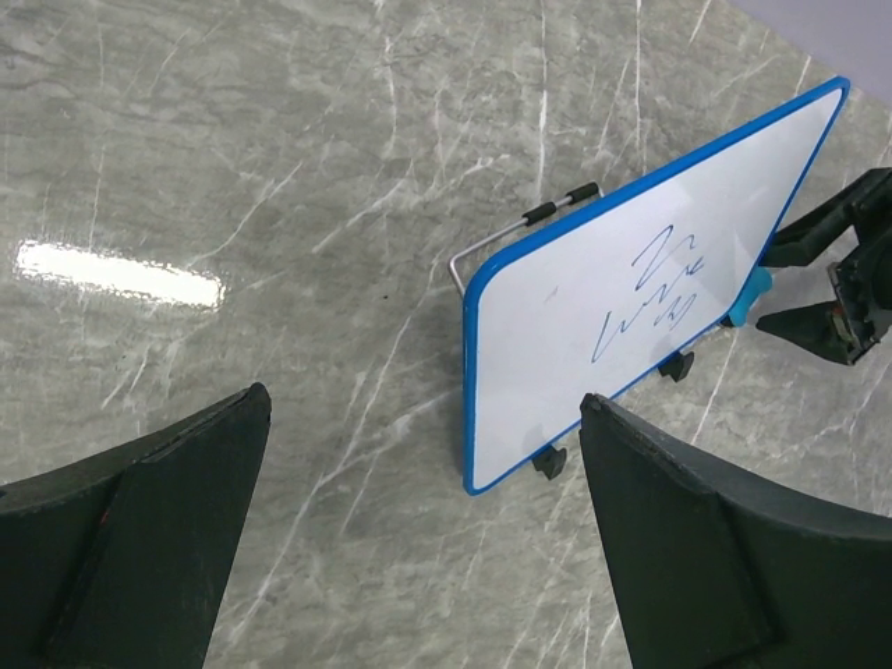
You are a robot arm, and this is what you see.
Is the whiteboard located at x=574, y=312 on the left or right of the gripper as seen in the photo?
right
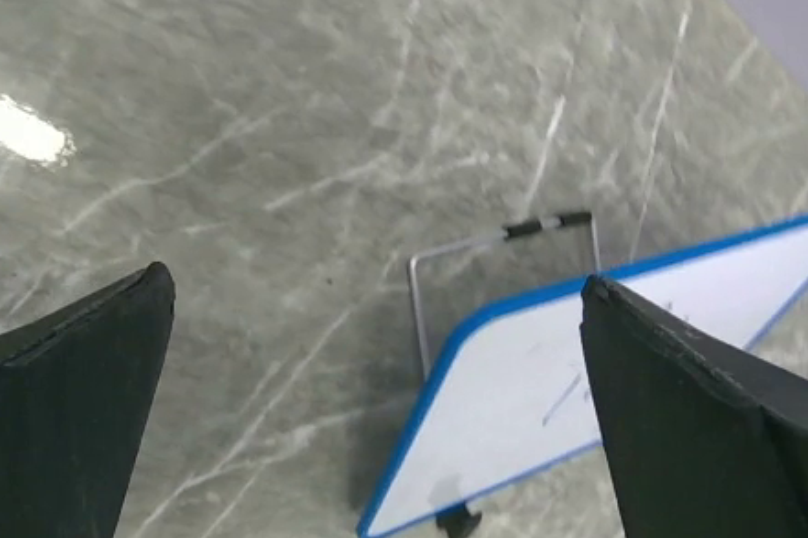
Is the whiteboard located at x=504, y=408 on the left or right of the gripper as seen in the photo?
right
